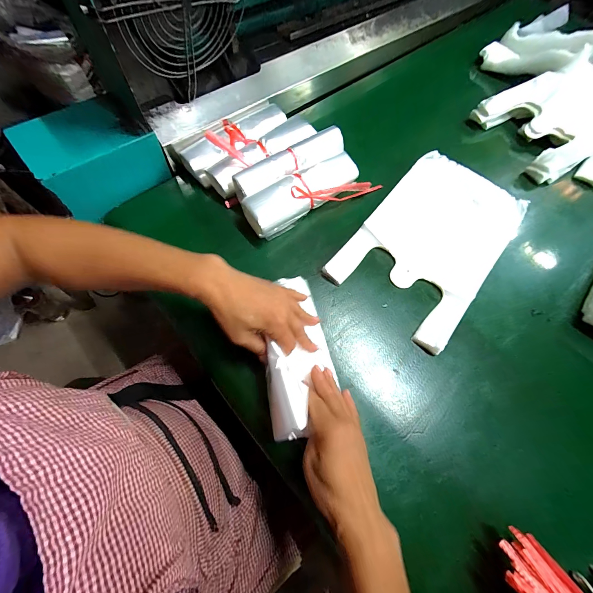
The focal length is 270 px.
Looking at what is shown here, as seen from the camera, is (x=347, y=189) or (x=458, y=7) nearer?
(x=347, y=189)

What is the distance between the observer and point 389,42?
1.996 ft

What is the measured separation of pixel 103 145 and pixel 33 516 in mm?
438

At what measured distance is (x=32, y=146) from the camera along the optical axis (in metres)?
0.384

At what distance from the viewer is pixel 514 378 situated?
1.213 ft

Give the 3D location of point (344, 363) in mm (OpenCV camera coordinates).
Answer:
(65, 91, 371)

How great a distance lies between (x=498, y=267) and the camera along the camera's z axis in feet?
1.395

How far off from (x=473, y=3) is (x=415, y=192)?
2.141 feet

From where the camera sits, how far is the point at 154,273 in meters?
0.269

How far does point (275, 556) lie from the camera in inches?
15.07

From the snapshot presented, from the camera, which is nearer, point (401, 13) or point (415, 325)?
point (415, 325)

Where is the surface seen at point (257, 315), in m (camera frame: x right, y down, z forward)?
(-0.041, 0.020, 0.286)

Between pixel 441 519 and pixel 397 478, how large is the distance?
0.193 feet

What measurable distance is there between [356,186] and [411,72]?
1.722 feet

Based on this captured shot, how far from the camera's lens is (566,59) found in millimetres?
555

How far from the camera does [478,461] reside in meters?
0.324

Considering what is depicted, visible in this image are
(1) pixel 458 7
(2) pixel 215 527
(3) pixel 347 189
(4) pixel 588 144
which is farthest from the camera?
(1) pixel 458 7

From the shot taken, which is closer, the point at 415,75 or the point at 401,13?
the point at 401,13

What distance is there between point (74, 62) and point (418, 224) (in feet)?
5.398

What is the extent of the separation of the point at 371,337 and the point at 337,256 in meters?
0.132

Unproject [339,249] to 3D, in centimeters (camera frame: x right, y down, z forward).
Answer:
(6.8, -7.3, 42.8)

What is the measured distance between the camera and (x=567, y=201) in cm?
50.0

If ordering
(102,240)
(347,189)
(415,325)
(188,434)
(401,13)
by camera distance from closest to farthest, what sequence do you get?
1. (102,240)
2. (188,434)
3. (415,325)
4. (347,189)
5. (401,13)
